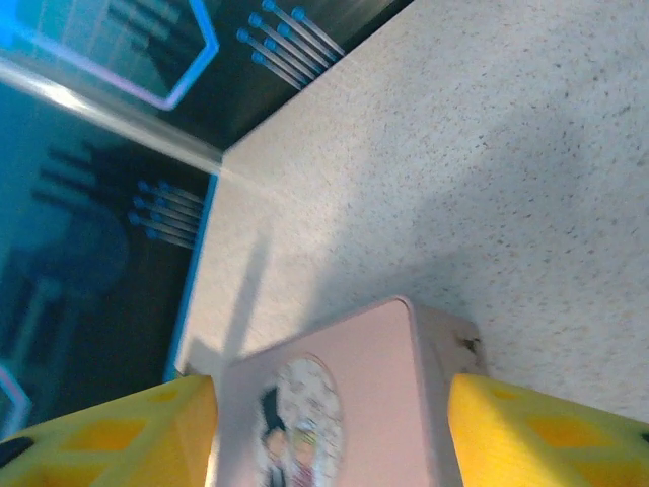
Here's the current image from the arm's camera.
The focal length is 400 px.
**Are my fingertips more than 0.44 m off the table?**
Nope

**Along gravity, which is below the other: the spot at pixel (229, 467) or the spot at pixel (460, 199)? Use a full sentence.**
The one that's lower is the spot at pixel (460, 199).

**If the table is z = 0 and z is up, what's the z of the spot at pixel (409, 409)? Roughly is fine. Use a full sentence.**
Relative to the table, the height of the spot at pixel (409, 409) is 0.09 m.

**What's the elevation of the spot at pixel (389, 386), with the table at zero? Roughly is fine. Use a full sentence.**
Relative to the table, the height of the spot at pixel (389, 386) is 0.09 m.

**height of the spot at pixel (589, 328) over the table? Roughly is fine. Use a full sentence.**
Relative to the table, the height of the spot at pixel (589, 328) is 0.00 m.

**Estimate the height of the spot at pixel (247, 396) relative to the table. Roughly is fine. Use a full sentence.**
Relative to the table, the height of the spot at pixel (247, 396) is 0.09 m.

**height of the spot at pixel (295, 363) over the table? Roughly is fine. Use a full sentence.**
Measured up from the table, the spot at pixel (295, 363) is at 0.09 m.

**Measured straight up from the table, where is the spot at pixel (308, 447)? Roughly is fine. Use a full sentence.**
Measured up from the table, the spot at pixel (308, 447) is at 0.09 m.

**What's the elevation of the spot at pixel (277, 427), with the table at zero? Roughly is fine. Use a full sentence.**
Measured up from the table, the spot at pixel (277, 427) is at 0.09 m.

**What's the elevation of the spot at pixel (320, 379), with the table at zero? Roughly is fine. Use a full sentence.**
The spot at pixel (320, 379) is 0.09 m above the table.

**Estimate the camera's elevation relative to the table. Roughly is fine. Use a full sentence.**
The lens's height over the table is 0.28 m.

